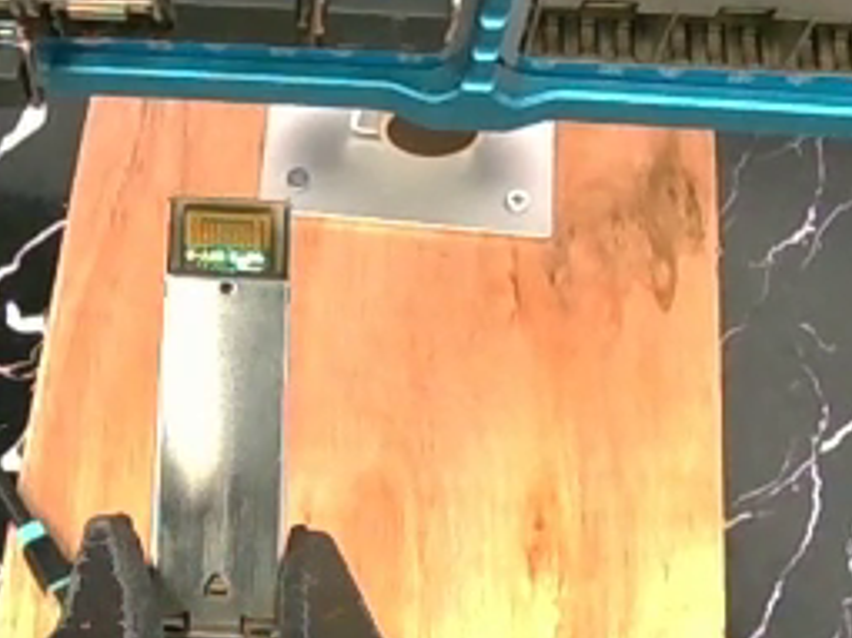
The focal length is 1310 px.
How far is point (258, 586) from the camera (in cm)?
13.2
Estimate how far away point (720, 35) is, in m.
0.145
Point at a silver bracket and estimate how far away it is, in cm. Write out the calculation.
Location: (332, 162)
Edge pixels: (266, 160), (552, 182)
Size in pixels = √((552 - 266)² + (182 - 160)²) = 287 px
Physical size ≈ 9.9 cm
Depth = focal length × physical size / size in pixels = 1310 × 9.9 / 287 = 45.2 cm
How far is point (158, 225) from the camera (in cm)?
44.5
